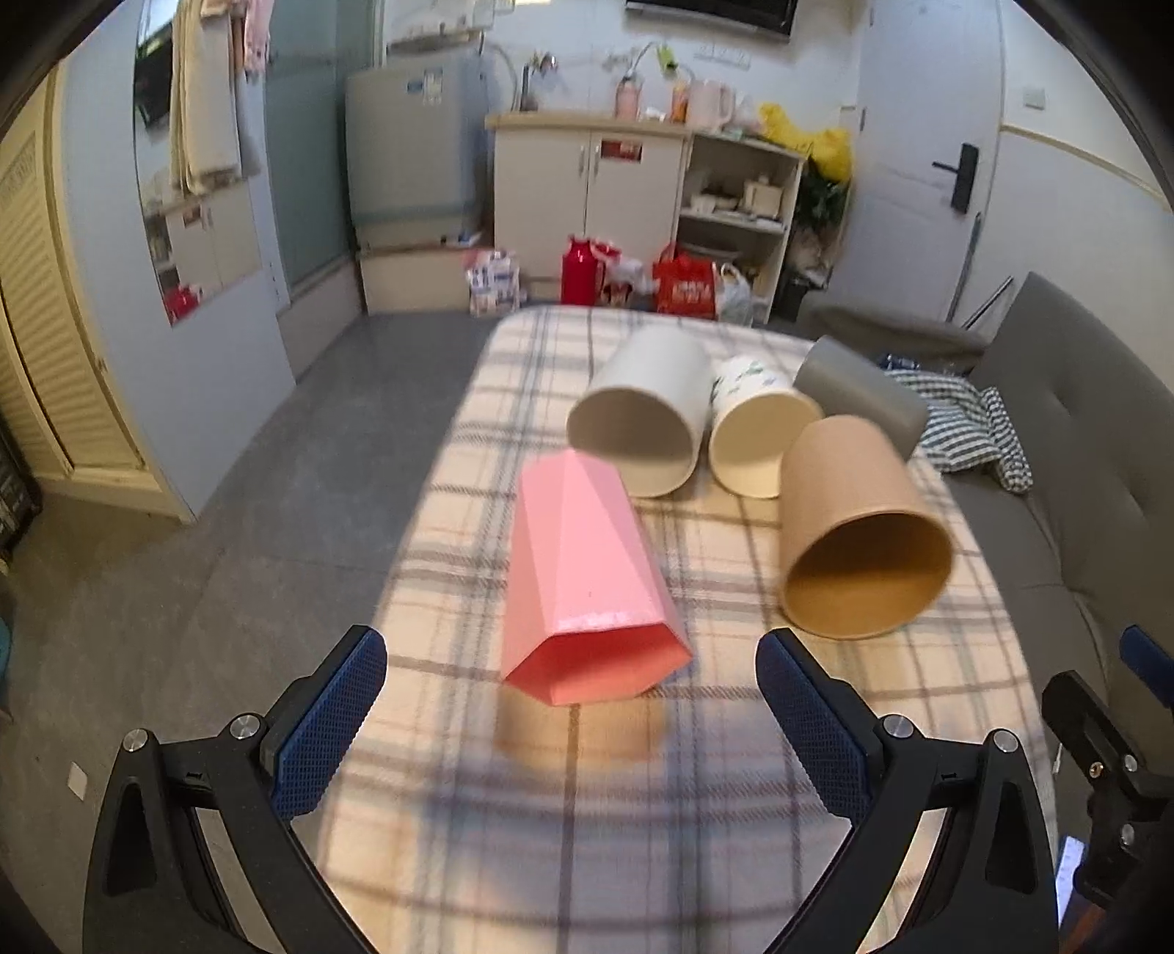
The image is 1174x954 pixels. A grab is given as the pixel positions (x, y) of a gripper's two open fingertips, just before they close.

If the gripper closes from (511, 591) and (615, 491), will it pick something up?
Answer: No

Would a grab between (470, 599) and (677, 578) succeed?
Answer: Yes

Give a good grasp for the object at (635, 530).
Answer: [[480, 572], [660, 563]]

